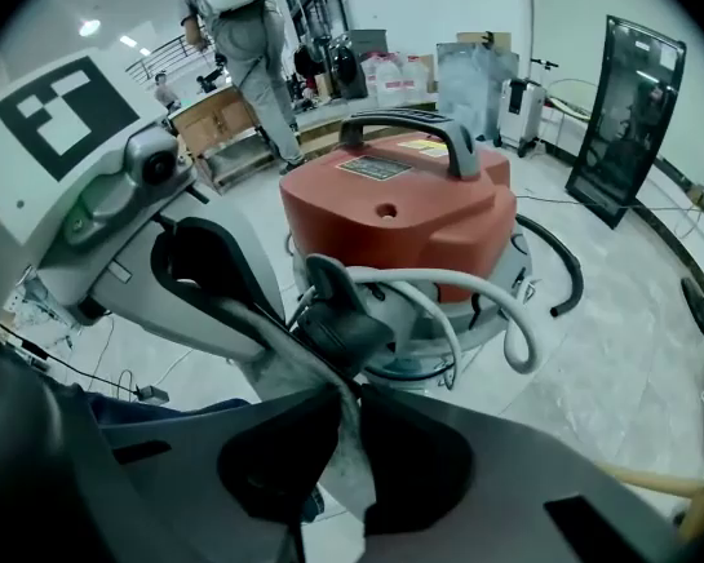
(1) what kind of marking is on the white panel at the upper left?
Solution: a black and white square marker
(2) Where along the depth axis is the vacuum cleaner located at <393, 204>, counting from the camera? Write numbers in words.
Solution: One hundred thirteen millimetres
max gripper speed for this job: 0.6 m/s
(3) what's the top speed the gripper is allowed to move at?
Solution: the gripper can move at up to 0.6 m/s.
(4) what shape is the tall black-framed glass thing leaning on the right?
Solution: a tall, narrow rectangle
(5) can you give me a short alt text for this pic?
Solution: a gripper holds a strip of grey material in a cluttered room with a tiled floor.
